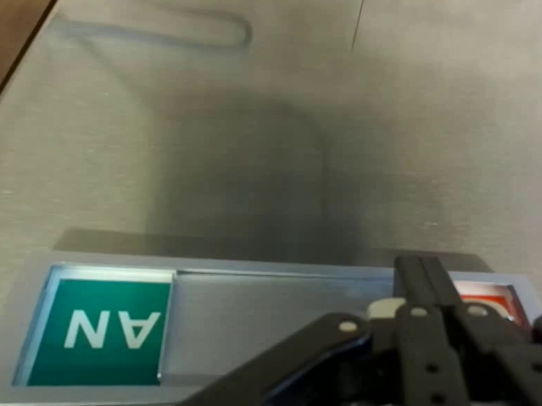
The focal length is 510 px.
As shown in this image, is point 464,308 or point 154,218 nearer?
point 464,308

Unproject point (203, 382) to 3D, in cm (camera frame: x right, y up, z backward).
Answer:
(-1.9, -5.1, -14.6)

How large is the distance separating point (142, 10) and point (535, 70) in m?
0.263

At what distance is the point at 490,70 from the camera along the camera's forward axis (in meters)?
0.334

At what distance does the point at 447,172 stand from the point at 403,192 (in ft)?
0.109

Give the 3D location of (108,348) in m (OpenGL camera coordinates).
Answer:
(-0.046, -0.042, -0.150)

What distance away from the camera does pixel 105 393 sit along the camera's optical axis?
14.0 cm

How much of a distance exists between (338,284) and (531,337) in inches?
3.01

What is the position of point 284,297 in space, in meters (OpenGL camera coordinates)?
(0.005, -0.032, -0.171)

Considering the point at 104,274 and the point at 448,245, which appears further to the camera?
the point at 448,245

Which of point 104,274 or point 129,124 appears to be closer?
point 104,274

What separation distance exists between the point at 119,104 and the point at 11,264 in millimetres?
96

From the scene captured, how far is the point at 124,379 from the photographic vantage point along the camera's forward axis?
5.67 inches

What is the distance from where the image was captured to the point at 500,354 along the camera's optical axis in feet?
0.316

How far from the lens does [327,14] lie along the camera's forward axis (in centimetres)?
35.3

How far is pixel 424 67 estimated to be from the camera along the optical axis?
320 mm

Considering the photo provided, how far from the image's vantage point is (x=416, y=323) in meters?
0.117

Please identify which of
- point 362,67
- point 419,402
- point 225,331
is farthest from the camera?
point 362,67

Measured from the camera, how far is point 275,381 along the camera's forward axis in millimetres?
99

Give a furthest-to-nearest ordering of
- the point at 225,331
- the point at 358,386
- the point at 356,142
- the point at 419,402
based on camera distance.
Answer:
the point at 356,142 > the point at 225,331 > the point at 358,386 > the point at 419,402

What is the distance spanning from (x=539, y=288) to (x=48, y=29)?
0.266 m

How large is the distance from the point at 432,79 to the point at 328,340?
0.796 ft

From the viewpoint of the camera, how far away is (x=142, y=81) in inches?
10.10
